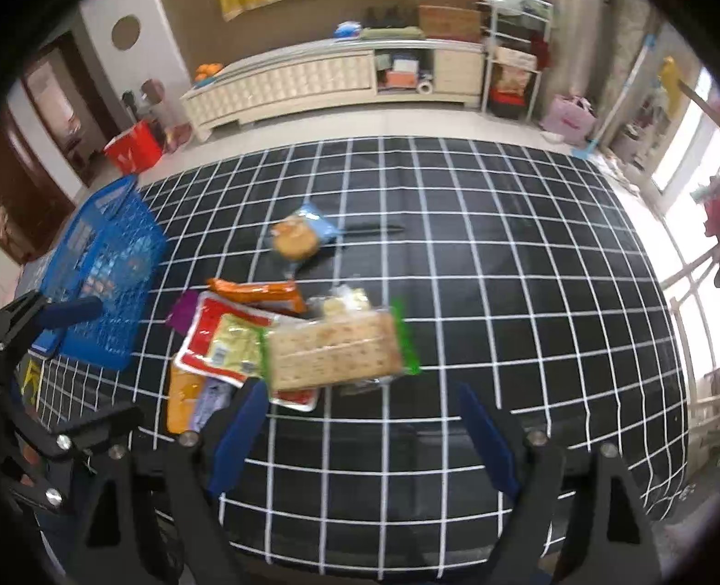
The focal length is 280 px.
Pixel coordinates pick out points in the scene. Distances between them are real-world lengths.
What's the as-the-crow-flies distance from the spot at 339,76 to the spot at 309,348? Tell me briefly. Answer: It's about 153.4 cm.
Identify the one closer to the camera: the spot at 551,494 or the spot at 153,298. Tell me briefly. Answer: the spot at 551,494
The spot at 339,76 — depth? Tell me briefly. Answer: Looks like 117.7 cm.
